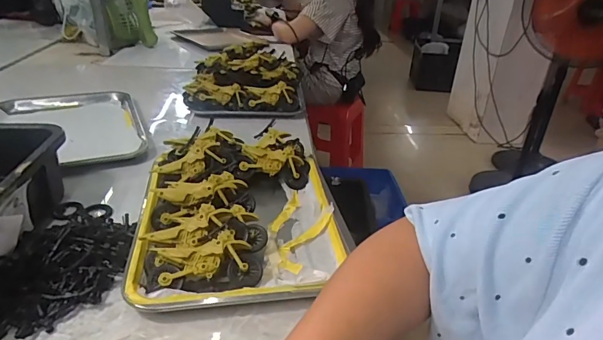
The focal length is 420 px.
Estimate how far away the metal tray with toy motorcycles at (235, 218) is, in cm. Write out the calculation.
Opposite edges: (130, 250), (348, 250)
True size ≈ 29.3 cm
Size in the image = 348 - 130 = 218 px
Distance from the camera = focal length × true size / size in the image = 420 × 29.3 / 218 = 56.4 cm
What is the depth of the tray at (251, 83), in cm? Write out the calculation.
Opposite edges: (183, 87), (300, 87)
True size ≈ 27.1 cm
Size in the image = 300 - 183 = 117 px
Distance from the camera = focal length × true size / size in the image = 420 × 27.1 / 117 = 97.3 cm
